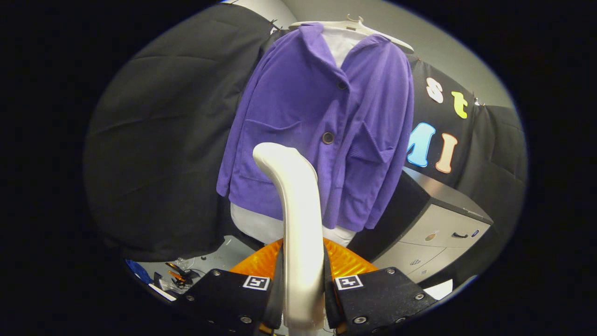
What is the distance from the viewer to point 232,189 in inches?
12.82

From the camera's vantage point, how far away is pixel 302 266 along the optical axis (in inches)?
3.48

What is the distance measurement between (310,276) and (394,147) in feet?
0.968

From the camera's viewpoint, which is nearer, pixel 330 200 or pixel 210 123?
pixel 330 200

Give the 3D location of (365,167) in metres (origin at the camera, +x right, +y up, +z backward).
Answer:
(0.116, 0.013, -0.265)

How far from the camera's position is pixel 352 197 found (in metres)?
0.285

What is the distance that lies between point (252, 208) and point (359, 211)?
0.748ft

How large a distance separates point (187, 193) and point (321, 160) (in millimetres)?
808

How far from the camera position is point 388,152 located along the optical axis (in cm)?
26.0

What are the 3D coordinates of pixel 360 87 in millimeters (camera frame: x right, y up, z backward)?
(109, 188, -231)

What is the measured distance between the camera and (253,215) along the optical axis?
334 mm

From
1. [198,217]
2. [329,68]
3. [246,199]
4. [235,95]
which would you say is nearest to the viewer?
[329,68]

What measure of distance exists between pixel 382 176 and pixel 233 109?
81.5 centimetres

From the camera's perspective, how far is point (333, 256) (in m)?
0.100

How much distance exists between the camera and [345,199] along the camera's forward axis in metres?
0.289

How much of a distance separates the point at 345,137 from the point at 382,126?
0.301 feet

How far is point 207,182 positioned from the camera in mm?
761

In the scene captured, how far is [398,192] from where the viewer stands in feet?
1.286

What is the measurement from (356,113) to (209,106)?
73.0cm

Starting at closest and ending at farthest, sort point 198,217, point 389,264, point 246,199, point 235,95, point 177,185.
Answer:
point 246,199 → point 389,264 → point 177,185 → point 235,95 → point 198,217

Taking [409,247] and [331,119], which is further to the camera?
[409,247]

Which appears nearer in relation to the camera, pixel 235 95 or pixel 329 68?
pixel 329 68

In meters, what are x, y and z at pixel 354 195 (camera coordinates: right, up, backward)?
(0.099, -0.047, -0.283)
